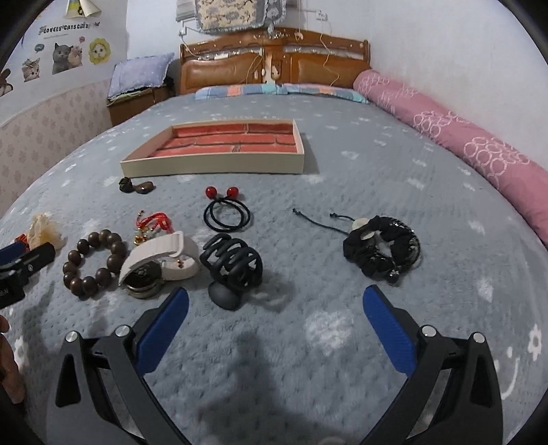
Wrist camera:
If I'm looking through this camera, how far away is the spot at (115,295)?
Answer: 0.15 m, roughly.
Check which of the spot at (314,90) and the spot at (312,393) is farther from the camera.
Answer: The spot at (314,90) sits farther back.
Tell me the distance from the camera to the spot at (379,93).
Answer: Roughly 1.09 m.
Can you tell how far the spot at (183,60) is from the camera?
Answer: About 1.43 m from the camera.
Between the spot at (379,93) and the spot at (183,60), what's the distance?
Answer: I get 1.77 m.
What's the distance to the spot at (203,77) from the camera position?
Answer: It's roughly 1.48 m from the lens.
